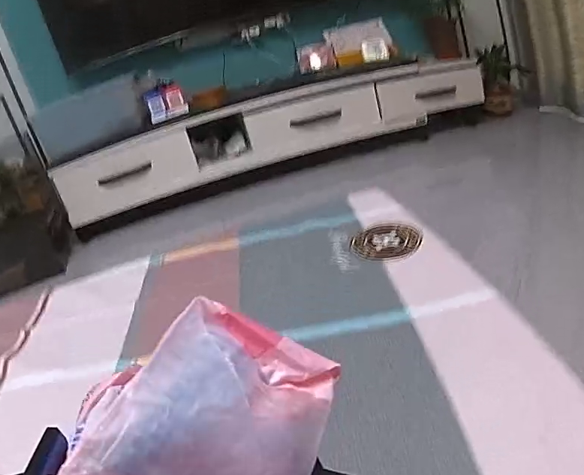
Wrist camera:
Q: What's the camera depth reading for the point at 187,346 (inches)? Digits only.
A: 3.7
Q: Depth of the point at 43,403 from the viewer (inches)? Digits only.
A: 14.8
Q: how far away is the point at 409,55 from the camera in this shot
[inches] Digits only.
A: 85.2
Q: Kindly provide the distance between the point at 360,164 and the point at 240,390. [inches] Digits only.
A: 78.0
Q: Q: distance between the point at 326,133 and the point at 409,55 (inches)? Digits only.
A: 26.5
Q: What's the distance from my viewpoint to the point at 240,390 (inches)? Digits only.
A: 3.6
